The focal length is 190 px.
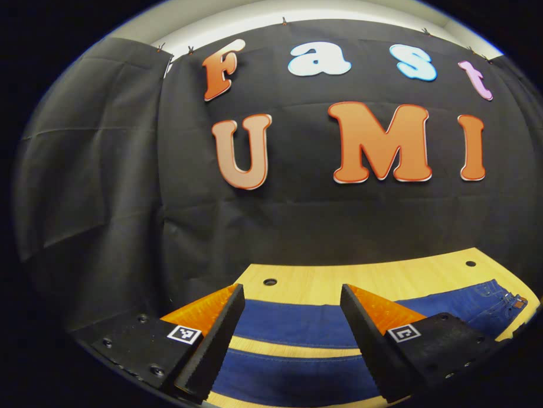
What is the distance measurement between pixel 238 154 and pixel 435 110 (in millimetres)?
824

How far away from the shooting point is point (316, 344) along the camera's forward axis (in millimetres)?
336

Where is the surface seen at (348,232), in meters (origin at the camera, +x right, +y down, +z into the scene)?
(0.296, 0.127, 0.680)

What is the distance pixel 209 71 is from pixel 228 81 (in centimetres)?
17.9

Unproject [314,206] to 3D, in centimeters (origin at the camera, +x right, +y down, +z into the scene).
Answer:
(16.2, 1.1, 69.2)

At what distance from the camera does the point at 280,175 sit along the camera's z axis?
69.9cm

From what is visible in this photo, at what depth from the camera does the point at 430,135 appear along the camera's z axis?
1.491 ft

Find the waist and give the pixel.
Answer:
[507, 299]

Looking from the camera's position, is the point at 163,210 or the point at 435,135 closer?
the point at 435,135

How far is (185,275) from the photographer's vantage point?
2.745ft

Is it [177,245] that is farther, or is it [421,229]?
[177,245]

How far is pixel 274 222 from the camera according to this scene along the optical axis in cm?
76.8

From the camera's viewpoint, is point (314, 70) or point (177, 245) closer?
point (314, 70)

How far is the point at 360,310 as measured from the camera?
9.4 cm

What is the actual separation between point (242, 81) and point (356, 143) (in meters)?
0.568

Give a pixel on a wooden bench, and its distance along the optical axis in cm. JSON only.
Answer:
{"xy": [386, 275], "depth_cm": 59.4}

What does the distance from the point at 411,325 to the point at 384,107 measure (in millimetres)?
709

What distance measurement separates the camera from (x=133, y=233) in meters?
0.627

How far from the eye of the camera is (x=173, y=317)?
3.36 inches
